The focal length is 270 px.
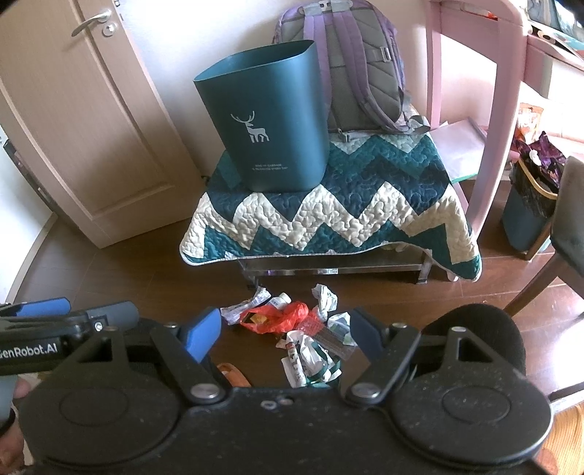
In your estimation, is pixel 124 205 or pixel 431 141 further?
pixel 124 205

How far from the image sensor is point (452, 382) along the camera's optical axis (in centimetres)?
5.4

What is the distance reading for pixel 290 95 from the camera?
40.3 centimetres

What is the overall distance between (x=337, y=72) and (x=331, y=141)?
0.20 metres

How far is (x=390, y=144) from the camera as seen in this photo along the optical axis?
0.63 meters

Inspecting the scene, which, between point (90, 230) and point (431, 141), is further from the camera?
point (90, 230)

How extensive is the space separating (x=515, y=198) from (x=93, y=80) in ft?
5.11

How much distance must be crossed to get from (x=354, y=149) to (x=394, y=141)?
114 mm

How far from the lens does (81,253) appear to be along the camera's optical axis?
1.37 metres

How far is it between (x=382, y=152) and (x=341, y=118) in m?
0.16

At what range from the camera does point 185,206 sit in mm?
1213

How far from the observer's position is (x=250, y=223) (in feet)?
2.08

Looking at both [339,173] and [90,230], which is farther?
[90,230]

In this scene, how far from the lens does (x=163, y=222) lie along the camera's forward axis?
4.140 ft

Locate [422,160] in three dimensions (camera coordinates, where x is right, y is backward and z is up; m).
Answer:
(0.322, -0.570, 0.213)

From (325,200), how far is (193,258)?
0.39 m

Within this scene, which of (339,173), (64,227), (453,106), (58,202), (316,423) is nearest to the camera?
(316,423)

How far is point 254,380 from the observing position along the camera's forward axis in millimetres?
729

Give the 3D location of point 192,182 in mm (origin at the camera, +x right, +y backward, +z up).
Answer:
(-417, -1110, 293)

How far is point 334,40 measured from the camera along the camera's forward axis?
0.57m

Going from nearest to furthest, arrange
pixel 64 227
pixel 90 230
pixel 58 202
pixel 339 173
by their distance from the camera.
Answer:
pixel 339 173 → pixel 58 202 → pixel 90 230 → pixel 64 227

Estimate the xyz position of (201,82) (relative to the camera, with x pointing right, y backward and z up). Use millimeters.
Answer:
(-154, -401, 298)

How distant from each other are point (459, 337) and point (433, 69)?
0.89 m
